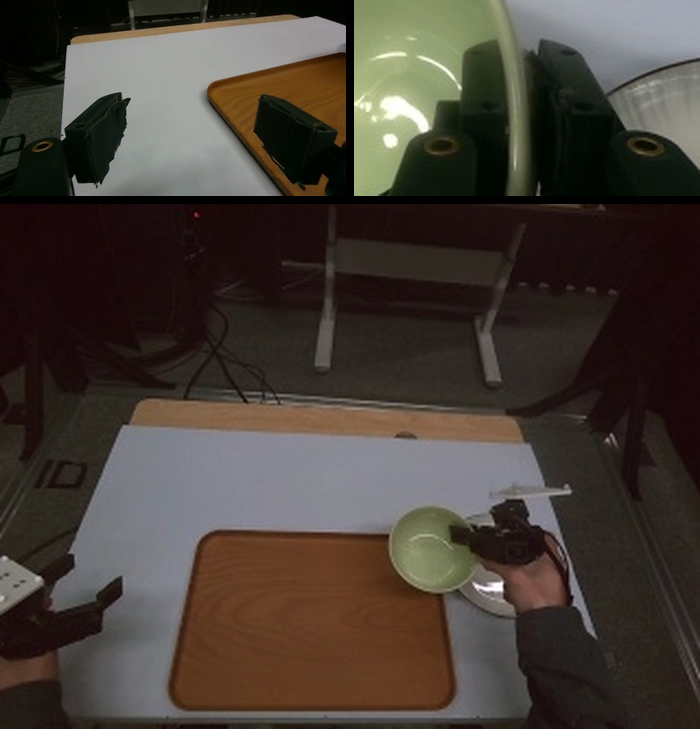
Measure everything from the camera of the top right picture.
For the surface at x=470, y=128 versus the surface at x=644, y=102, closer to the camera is the surface at x=470, y=128.
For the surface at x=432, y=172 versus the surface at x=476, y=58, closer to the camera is the surface at x=432, y=172.
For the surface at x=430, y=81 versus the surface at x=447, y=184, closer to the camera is the surface at x=447, y=184.
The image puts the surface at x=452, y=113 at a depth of 8.6cm.
